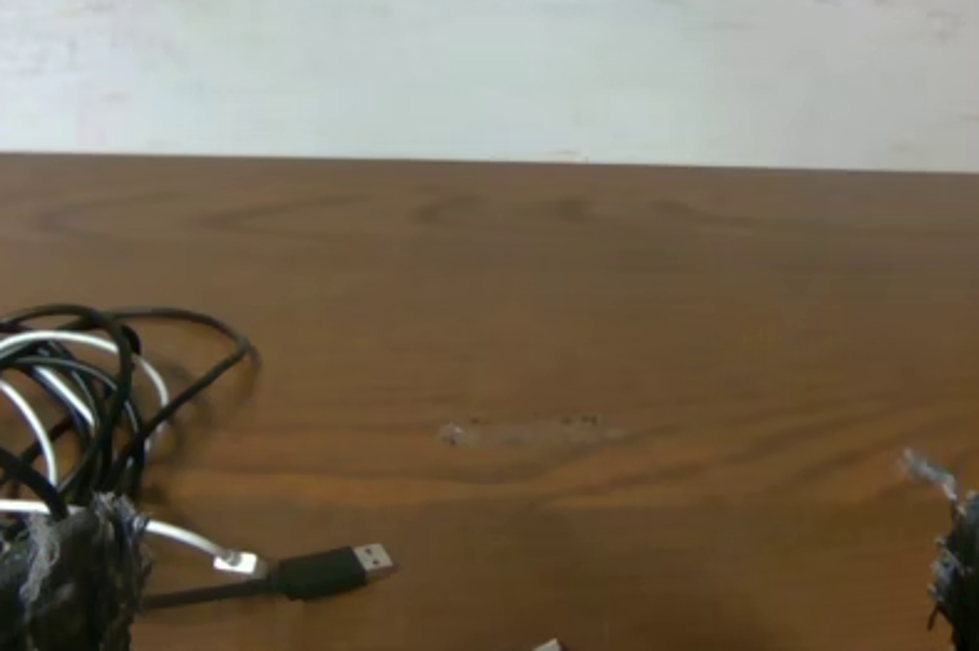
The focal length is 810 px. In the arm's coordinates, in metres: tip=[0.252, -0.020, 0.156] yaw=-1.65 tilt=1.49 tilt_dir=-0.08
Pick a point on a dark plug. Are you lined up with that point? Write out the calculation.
Dark plug: at (331, 570)
Spot straight below the gripper: below the image
Error right in the image ≈ -0.063 m
Error up in the image ≈ 0.136 m
Image right, in the arm's axes = (cos(yaw), sin(yaw)) = (cos(-1.65), sin(-1.65)) = (-0.079, -0.997)
Image up, in the arm's axes = (-sin(yaw), cos(yaw)) = (0.997, -0.079)
Move = error right × image right + error up × image up = -0.063 × (-0.079, -0.997) + 0.136 × (0.997, -0.079) = (0.141, 0.052) m
New position = tip + move = (0.252, -0.020) + (0.141, 0.052) = (0.393, 0.032) m
Length of the move = √(0.141² + 0.052²) = 0.150 m
Lined up (within 0.02 m)? 0.150 ≥ 0.02, so no
